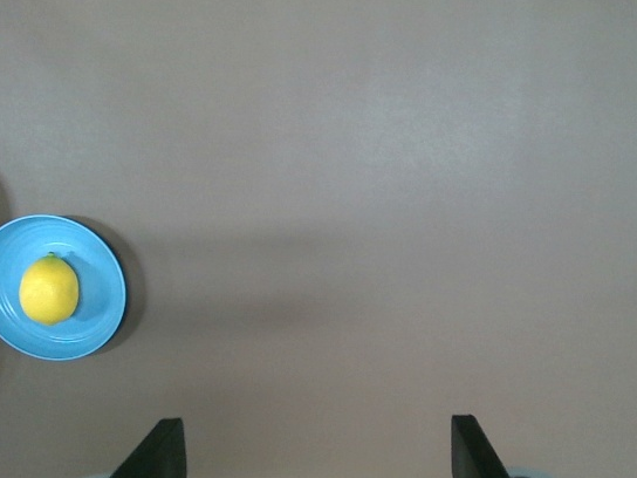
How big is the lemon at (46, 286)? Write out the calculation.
Actual size ≈ 8.0 cm
Endpoints: (34, 263), (63, 320)
Size in the image = √((63 - 34)² + (320 - 263)²) = 64 px
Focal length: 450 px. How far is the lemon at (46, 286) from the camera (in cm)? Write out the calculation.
Depth = focal length × actual size / size in the image = 450 × 8.0 / 64 = 56.2 cm
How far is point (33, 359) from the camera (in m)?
0.64
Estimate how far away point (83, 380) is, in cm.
64.3
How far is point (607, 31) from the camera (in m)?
0.56
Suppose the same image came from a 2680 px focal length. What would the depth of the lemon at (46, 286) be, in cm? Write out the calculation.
Depth = focal length × actual size / size in the image = 2680 × 8.0 / 64 = 335.0 cm
